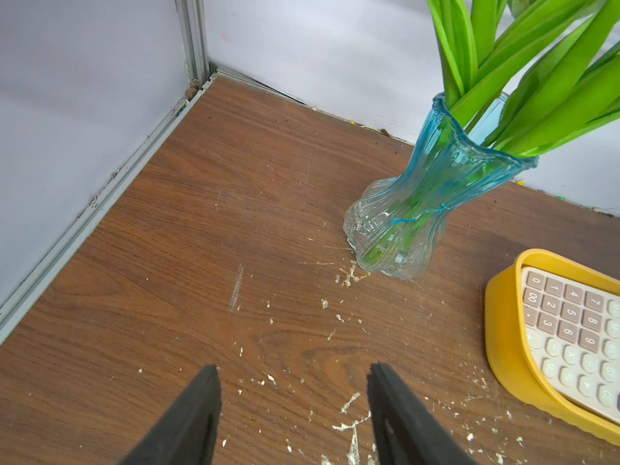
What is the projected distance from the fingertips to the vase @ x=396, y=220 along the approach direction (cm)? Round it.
18 cm.
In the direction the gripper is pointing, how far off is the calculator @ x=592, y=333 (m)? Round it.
0.14 m along the approach axis.
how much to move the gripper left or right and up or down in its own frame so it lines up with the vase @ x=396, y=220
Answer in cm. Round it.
Go 11 cm to the right and 3 cm down.
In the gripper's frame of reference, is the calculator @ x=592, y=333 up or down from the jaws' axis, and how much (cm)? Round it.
It's 13 cm down.
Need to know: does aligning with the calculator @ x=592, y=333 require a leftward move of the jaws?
Nope.
